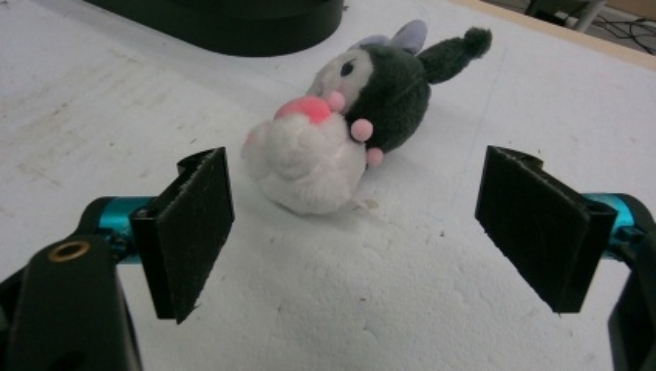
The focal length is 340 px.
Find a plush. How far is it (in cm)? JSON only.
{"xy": [331, 133], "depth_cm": 14.7}
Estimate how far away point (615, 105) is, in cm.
25.4
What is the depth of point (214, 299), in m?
0.14
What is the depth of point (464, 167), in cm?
20.3
